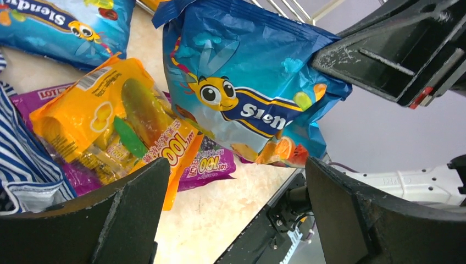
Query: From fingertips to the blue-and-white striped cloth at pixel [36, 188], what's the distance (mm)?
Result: 223
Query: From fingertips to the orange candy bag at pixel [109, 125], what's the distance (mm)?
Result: 185
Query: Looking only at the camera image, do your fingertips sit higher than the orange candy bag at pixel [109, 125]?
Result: no
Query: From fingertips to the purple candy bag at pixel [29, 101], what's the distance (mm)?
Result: 266
